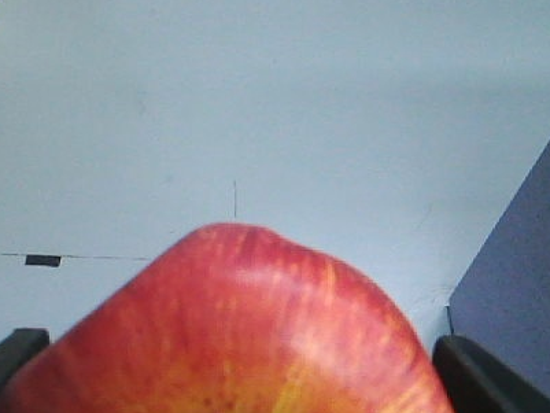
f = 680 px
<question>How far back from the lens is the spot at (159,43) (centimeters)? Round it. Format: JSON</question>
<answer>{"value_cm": 149}</answer>
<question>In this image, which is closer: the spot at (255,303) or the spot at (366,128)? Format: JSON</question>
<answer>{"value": "spot at (255,303)"}</answer>
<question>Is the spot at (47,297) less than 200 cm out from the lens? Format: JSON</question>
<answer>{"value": true}</answer>
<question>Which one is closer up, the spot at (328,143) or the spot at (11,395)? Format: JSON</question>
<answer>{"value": "spot at (11,395)"}</answer>
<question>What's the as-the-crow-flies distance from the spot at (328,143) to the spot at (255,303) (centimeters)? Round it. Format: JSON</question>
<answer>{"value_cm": 127}</answer>
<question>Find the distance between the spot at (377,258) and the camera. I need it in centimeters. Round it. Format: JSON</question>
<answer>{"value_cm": 123}</answer>
